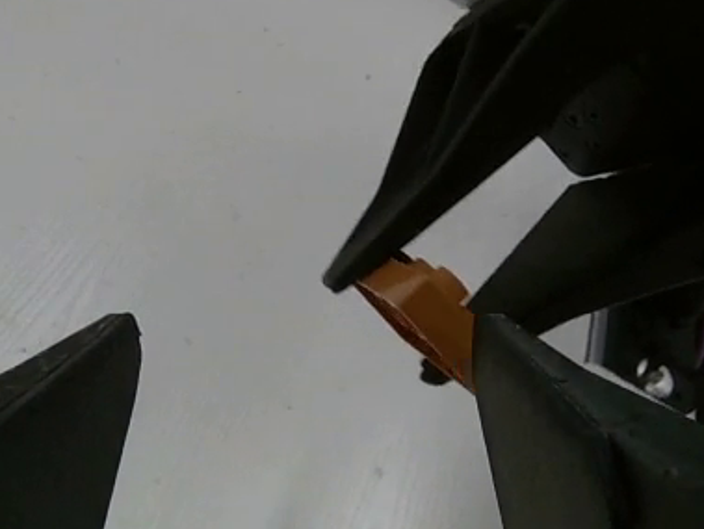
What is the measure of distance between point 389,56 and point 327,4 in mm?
68

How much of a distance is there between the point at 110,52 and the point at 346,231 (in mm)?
196

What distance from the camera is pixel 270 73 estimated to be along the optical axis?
52.6 cm

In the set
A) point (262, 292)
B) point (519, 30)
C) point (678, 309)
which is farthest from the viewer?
point (678, 309)

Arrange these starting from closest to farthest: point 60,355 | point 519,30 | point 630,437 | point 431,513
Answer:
point 630,437 → point 60,355 → point 519,30 → point 431,513

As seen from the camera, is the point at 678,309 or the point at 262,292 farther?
the point at 678,309

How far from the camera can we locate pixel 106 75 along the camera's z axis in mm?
463

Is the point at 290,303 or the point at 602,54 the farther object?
the point at 290,303

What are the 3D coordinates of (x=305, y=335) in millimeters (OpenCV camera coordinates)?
(-27, 41, 424)

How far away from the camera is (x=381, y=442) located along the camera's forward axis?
0.41 m

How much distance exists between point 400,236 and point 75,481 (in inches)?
3.69

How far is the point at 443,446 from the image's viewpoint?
42.4cm

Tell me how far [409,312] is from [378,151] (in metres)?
0.39

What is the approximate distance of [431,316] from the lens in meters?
0.16

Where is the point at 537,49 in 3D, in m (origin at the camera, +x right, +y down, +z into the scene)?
(0.038, -0.044, 0.149)

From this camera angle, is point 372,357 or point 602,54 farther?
point 372,357

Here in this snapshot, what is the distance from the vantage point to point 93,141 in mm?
432

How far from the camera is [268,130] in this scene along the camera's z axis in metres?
0.50

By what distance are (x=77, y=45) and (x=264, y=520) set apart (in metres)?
0.32

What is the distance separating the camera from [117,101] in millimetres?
455

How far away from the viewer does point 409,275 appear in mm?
161

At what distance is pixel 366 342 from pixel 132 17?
0.915ft

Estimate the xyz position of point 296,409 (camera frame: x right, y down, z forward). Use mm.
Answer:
(-31, 79, 397)
